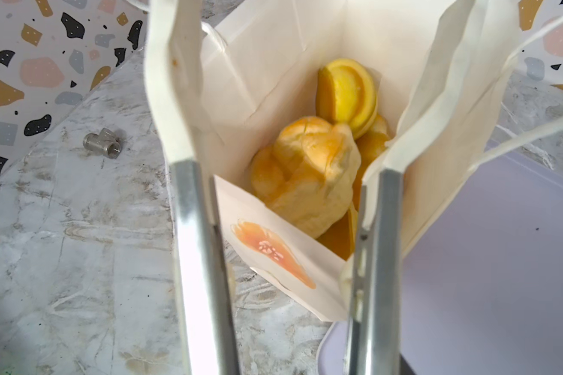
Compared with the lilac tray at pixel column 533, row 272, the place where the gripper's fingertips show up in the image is lower.
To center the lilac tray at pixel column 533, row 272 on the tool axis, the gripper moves 11.1 inches right and 6.2 inches down.
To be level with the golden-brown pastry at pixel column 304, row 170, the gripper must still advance 5.2 inches.
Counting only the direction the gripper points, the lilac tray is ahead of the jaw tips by 7.8 inches.
